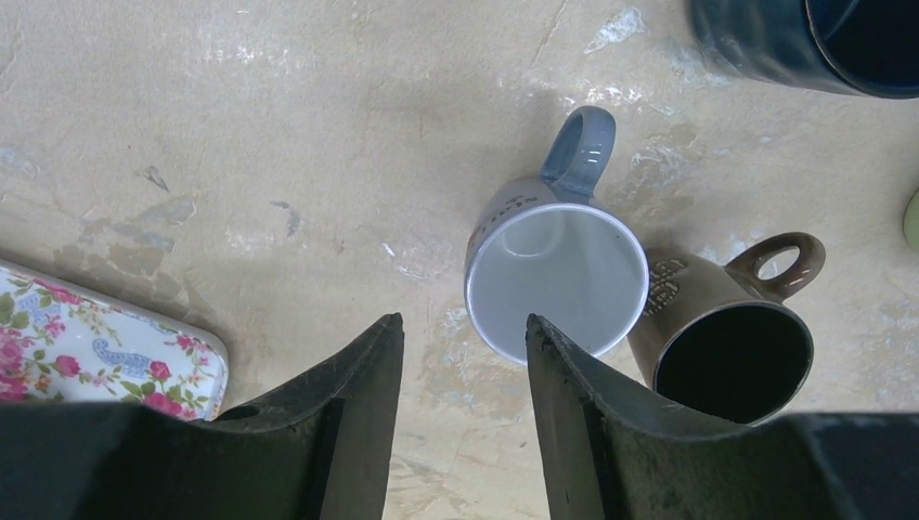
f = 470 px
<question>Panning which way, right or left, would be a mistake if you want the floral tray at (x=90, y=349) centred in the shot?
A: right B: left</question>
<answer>A</answer>
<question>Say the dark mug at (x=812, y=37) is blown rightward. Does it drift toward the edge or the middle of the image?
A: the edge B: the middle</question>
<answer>A</answer>
